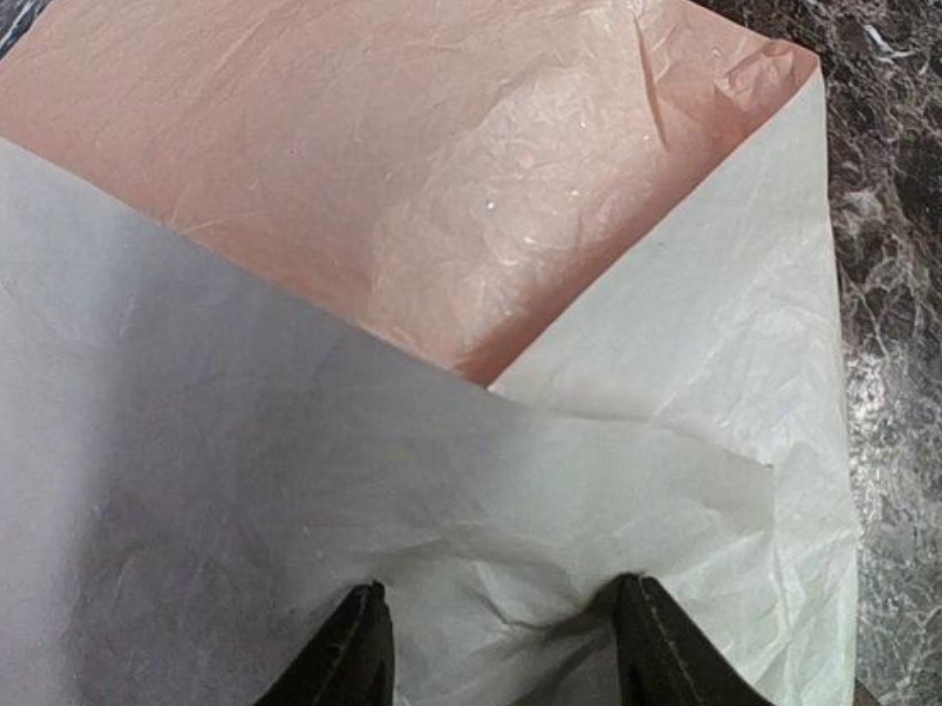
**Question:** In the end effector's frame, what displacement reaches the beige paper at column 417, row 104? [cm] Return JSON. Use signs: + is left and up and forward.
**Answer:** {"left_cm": 2.2, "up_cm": 7.4, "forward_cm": 9.0}

